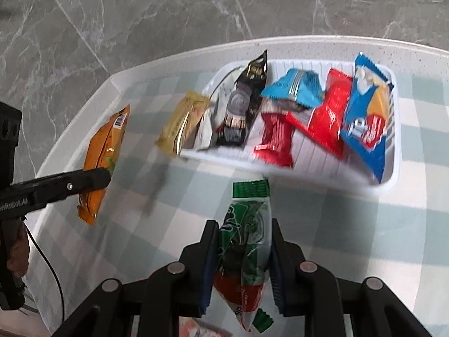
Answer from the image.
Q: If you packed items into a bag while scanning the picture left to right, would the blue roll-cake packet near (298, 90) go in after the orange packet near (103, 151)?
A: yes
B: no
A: A
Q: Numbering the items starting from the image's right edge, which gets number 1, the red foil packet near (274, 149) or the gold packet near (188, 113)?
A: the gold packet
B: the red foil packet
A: B
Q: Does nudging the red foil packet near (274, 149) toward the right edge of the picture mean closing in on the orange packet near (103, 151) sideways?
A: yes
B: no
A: B
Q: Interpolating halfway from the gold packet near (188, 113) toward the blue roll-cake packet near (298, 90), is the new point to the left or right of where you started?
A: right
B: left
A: A
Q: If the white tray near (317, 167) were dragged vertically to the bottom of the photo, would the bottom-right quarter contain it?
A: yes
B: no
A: A
